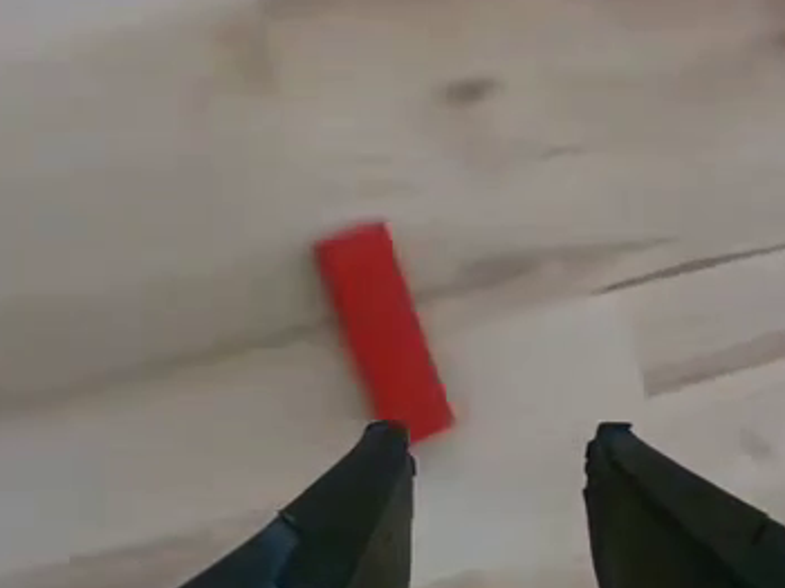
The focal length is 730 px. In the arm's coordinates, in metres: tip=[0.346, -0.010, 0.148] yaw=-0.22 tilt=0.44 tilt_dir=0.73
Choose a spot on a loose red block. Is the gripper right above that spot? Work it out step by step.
Loose red block: pixel (382, 331)
Going straight down, the gripper lands at: (351, 384)
Gap right in the image: about 0.008 m
Gap up in the image: about 0.019 m
Image right, in the arm's axes = (cos(yaw), sin(yaw)) = (cos(-0.22), sin(-0.22)) = (0.976, -0.218)
Image up, in the arm's axes = (-sin(yaw), cos(yaw)) = (0.218, 0.976)
Move = gap right * image right + gap up * image up = 0.008 * (0.976, -0.218) + 0.019 * (0.218, 0.976) = (0.012, 0.017) m
Target = tip + move = (0.346, -0.010) + (0.012, 0.017) = (0.358, 0.007) m
Length of the move = sqrt(0.012^2 + 0.017^2) = 0.021 m
Lined up (within 0.02 m)? 0.021 >= 0.02, so no
